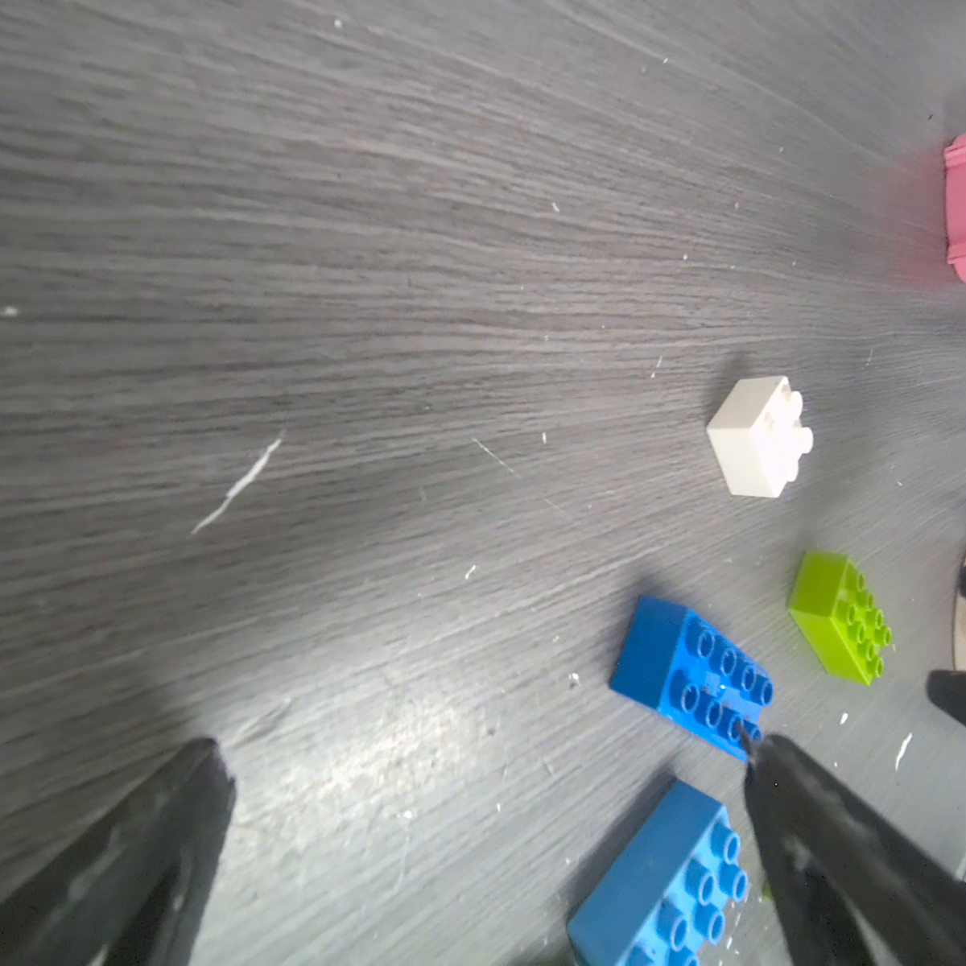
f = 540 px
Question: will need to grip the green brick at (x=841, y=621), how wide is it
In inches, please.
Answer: Approximately 1.4 in

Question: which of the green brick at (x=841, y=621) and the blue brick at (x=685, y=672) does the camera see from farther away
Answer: The green brick

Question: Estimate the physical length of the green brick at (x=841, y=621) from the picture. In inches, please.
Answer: Approximately 2.7 in

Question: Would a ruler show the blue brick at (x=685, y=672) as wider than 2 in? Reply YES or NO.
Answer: NO

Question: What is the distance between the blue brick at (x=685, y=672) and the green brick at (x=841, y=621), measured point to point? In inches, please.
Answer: Approximately 4.7 in

